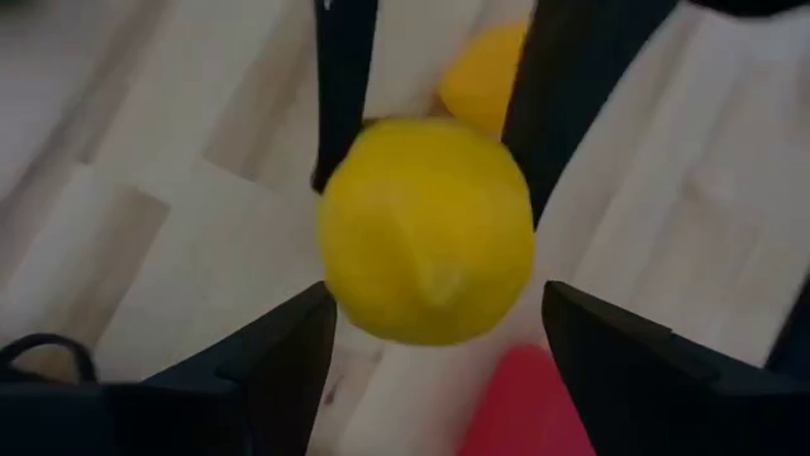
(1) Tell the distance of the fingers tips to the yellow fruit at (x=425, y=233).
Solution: About 0.037 m
